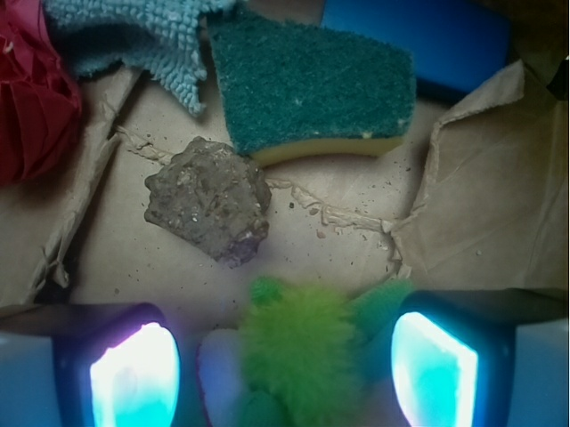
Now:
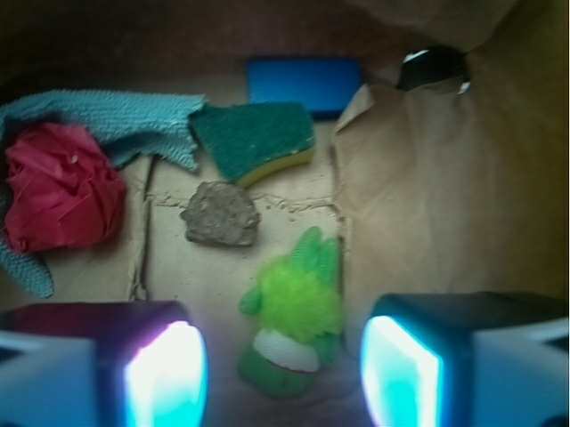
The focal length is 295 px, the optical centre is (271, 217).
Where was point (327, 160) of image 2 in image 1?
[405, 162]
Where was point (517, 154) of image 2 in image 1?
out of view
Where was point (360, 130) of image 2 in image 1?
[477, 133]
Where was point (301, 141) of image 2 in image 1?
[385, 121]
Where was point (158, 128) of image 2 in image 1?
[146, 21]
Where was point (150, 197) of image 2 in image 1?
[121, 134]
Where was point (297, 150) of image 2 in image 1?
[371, 134]
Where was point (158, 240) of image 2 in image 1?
[115, 203]
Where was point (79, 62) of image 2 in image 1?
out of view
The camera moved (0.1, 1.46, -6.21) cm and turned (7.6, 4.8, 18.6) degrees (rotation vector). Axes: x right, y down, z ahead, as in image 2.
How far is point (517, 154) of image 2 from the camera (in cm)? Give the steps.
Same point in image 1: out of view, so can't triangulate
Estimated depth ~ 12.9 cm
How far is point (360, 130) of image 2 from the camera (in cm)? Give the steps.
Same point in image 1: (477, 133)
Lens distortion: too large to triangulate
Estimated depth ~ 17.0 cm
